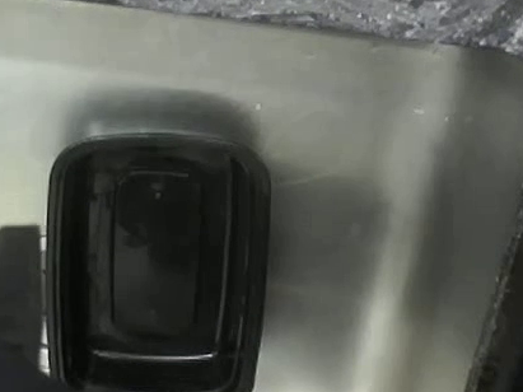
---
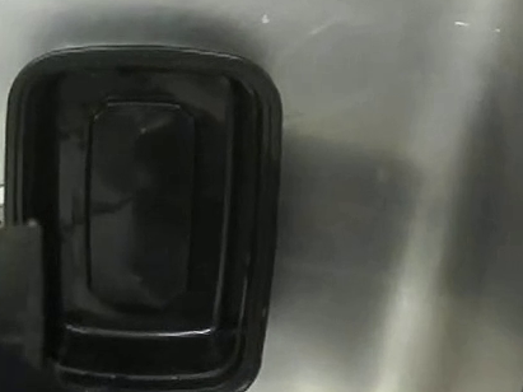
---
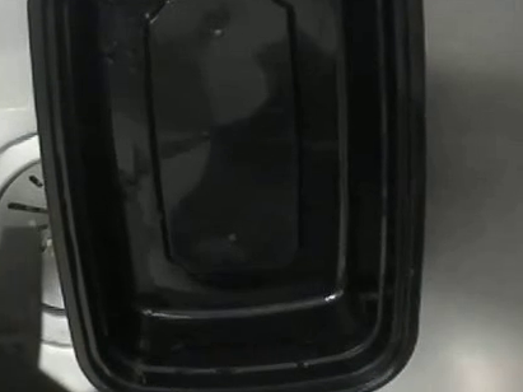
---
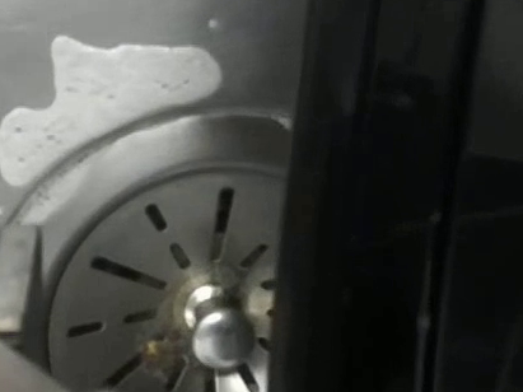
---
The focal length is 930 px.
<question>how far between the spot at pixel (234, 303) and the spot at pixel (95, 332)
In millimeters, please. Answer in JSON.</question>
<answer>{"value_mm": 31}</answer>
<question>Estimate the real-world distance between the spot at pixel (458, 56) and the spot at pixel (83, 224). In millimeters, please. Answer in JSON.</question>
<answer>{"value_mm": 83}</answer>
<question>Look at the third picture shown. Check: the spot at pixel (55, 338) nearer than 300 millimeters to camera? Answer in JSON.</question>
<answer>{"value": false}</answer>
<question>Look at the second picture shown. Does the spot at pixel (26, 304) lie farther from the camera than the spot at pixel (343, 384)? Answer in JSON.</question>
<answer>{"value": false}</answer>
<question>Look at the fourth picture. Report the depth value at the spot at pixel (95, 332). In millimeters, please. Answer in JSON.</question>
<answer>{"value_mm": 201}</answer>
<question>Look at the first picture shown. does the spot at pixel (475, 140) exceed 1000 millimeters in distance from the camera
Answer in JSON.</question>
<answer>{"value": false}</answer>
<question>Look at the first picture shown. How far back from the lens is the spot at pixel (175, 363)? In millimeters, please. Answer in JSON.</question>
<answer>{"value_mm": 728}</answer>
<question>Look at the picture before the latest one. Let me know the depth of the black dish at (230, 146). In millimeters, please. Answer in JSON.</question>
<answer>{"value_mm": 425}</answer>
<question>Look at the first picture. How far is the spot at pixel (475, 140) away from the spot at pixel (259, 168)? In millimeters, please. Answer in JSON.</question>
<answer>{"value_mm": 140}</answer>
